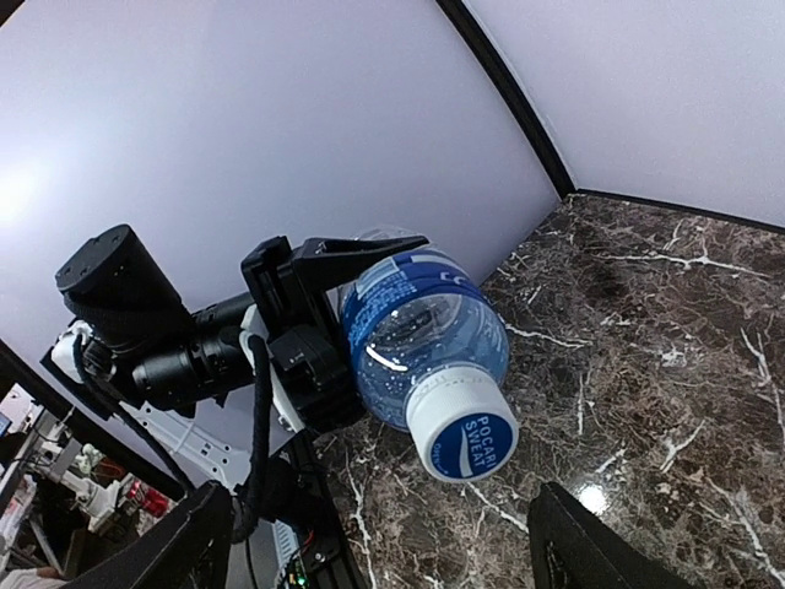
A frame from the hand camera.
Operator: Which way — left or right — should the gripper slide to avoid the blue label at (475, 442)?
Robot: left
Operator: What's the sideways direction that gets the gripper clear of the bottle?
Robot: left
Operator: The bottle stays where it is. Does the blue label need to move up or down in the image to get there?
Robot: up
